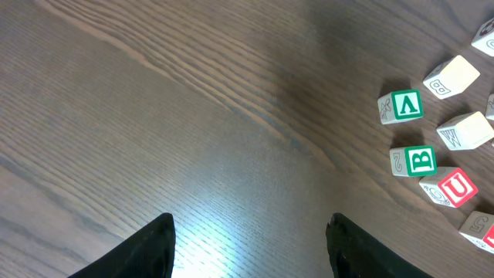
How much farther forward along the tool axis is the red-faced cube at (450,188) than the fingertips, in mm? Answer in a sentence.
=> For the fingertips to be even with the red-faced cube at (450,188), the arm must advance 133 mm.
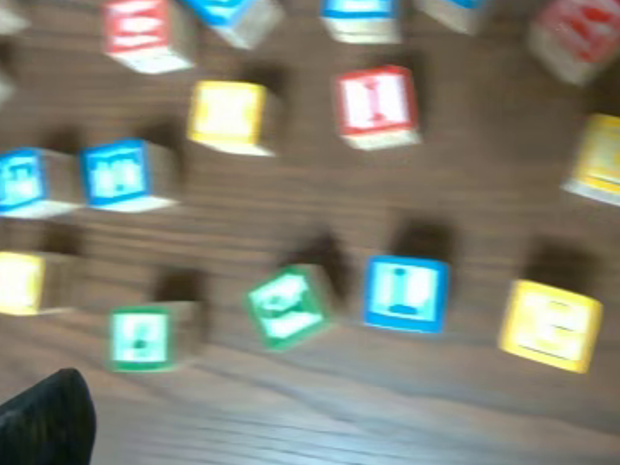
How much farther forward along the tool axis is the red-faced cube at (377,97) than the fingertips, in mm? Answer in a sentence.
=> For the fingertips to be even with the red-faced cube at (377,97), the arm must advance 173 mm.
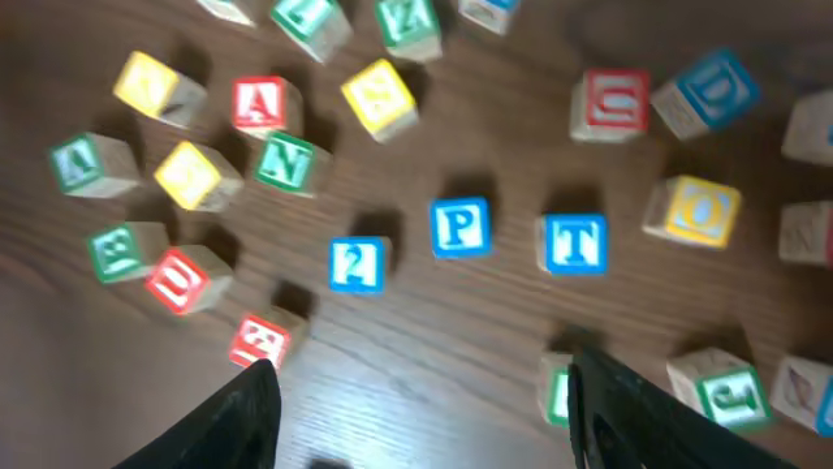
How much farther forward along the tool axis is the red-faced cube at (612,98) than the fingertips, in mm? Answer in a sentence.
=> For the fingertips to be even with the red-faced cube at (612,98), the arm must advance 155 mm.
